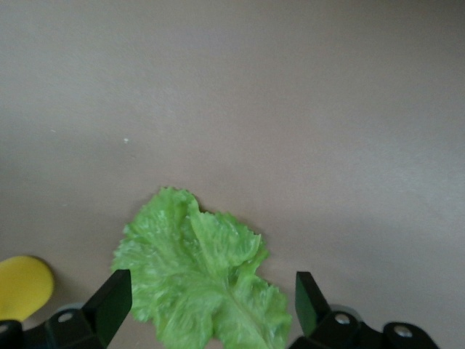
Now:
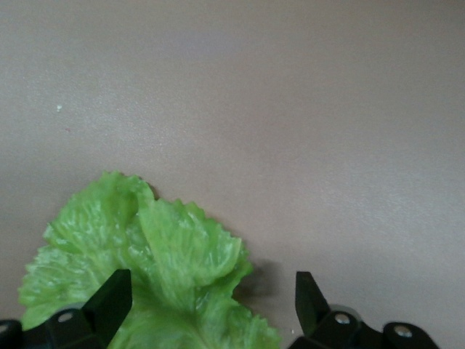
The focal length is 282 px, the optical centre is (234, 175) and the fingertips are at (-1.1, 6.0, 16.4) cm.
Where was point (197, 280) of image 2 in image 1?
[230, 263]
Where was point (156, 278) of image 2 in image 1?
[202, 260]
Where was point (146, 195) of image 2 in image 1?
[194, 206]
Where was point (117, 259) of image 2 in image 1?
[176, 249]
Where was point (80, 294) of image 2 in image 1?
[152, 271]
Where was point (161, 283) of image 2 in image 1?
[206, 264]
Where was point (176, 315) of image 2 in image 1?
[216, 284]
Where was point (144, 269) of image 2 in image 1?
[194, 254]
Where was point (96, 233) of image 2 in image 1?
[162, 233]
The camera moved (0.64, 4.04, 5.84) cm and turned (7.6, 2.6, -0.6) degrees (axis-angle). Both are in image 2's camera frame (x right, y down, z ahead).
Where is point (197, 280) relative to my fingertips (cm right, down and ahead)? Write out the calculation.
Same point in image 1: (230, 263)
Lens distortion: small
Corrected for the turn = (230, 263) rotated by (-7.6, -2.6, 0.6) degrees = (215, 306)
Shift in y = 306 - 280 = 26 px
Pixels from centre = 306 - 175 = 131 px
Depth = (focal length × move down - pixels from centre × move ahead) / shift = (282 × 4.04 - 131 × 5.84) / 26 = (1139.28 - 765.04) / 26 = 374.24 / 26 = 14.4 cm
Right of the camera = (x - centre x) × depth / focal length = (197 - 234) × 14.4 / 282 = -1.9 cm
Down from the camera = (y - centre y) × depth / focal length = (280 - 175) × 14.4 / 282 = 5.4 cm
From the fingertips = (right, down, depth) - fingertips = (-1.9, 5.4, 14.4) - (-1.1, 6.0, 16.4) = (-0.8, -0.6, -2.0) cm
Between the fingers? yes
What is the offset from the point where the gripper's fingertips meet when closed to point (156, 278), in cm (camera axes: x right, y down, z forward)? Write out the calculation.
Same point in image 1: (202, 260)
Lens distortion: small
Corrected for the turn = (202, 260) rotated by (-7.6, -2.6, 0.6) degrees = (186, 303)
Shift in x = 186 - 156 = 30 px
Pixels from centre = 186 - 234 = -48 px
Depth = (focal length × move right - pixels from centre × move ahead) / shift = (282 × 0.64 - (-48) × 5.84) / 30 = (180.48 - (-280.32)) / 30 = 460.8 / 30 = 15.4 cm
Right of the camera = (x - centre x) × depth / focal length = (156 - 234) × 15.4 / 282 = -4.3 cm
Down from the camera = (y - centre y) × depth / focal length = (278 - 175) × 15.4 / 282 = 5.6 cm
From the fingertips = (right, down, depth) - fingertips = (-4.3, 5.6, 15.4) - (-1.1, 6.0, 16.4) = (-3.2, -0.4, -1.0) cm
Between the fingers? maybe
